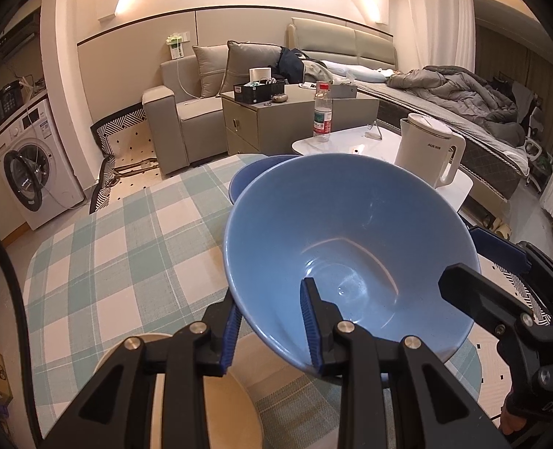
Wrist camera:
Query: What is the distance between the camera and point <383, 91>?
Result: The camera is 132.4 cm from point <383, 91>.
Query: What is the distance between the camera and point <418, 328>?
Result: The camera is 11.9 cm from point <418, 328>.
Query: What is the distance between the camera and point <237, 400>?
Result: The camera is 15.7 cm from point <237, 400>.
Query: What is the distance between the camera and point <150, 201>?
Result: The camera is 41.9 cm from point <150, 201>.
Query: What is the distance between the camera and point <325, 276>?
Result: The camera is 17.9 cm from point <325, 276>.
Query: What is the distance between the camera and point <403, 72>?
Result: The camera is 233.1 cm from point <403, 72>.
